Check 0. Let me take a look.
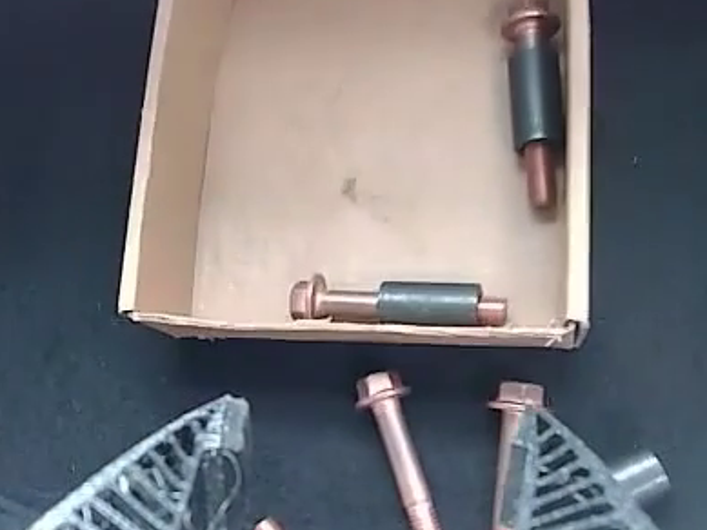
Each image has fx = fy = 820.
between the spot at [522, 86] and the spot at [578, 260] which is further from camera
The spot at [522, 86].
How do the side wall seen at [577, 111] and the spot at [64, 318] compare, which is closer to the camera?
The side wall seen at [577, 111].
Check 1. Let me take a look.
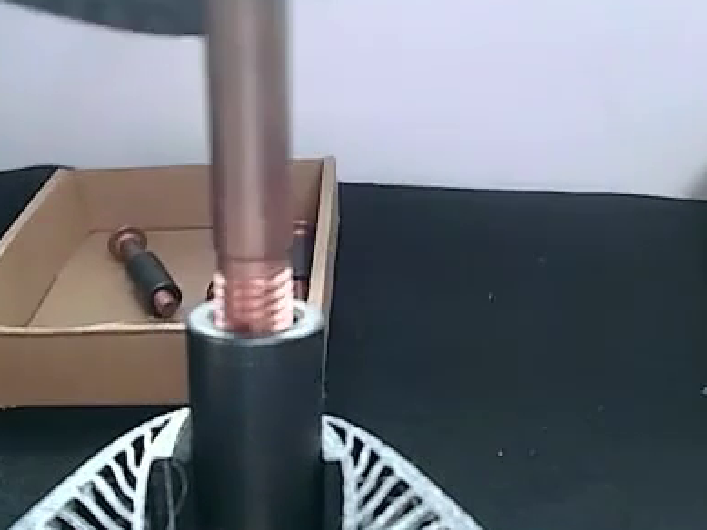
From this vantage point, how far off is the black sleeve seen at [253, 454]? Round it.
Around 12 centimeters.
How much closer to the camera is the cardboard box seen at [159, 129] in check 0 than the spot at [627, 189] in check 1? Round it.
19 centimeters.
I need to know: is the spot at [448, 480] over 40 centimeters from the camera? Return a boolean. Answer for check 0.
False
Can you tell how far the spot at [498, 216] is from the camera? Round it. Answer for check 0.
Around 30 centimeters.
